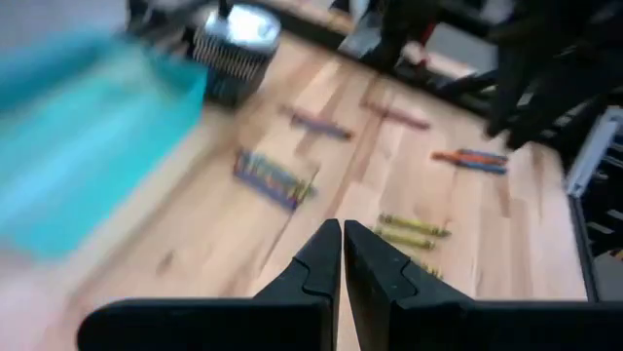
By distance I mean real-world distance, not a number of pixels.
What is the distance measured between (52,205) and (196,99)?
184 mm

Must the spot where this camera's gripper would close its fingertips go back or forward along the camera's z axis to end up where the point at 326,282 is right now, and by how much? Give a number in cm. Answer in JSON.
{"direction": "back", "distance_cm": 4.6}

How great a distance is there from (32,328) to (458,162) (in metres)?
0.52

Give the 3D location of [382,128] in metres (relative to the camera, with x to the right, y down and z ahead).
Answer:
(0.107, -0.079, 0.498)

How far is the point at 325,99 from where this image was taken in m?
0.51

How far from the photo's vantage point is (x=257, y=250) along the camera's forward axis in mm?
326

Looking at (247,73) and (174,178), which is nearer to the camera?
(174,178)

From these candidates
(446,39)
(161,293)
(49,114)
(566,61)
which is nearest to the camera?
(566,61)

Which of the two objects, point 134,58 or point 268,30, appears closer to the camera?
point 134,58

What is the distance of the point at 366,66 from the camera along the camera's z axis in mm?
601

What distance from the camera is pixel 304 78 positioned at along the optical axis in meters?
0.54

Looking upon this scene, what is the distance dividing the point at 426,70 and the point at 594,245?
492mm

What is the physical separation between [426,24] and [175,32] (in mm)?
407

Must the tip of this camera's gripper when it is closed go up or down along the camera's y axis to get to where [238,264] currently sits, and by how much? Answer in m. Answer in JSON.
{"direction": "down", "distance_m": 0.066}

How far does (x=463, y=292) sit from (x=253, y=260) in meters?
0.23

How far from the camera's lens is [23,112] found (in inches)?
14.44

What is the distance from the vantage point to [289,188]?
37.9 centimetres

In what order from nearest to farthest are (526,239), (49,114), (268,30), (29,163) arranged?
(29,163), (49,114), (526,239), (268,30)

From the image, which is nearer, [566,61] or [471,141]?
[566,61]

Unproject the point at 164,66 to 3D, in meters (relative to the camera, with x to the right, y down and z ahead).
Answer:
(-0.191, -0.142, 0.398)

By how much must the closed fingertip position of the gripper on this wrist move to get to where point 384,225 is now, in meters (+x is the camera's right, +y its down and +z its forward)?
(0.075, 0.038, 0.271)

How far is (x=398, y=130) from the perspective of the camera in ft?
1.65

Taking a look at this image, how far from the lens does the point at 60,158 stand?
341 mm

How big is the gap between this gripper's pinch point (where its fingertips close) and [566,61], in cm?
20.8

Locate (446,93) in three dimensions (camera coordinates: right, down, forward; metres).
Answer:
(0.242, -0.156, 0.575)

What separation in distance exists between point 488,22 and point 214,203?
0.76 m

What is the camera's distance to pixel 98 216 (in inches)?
11.85
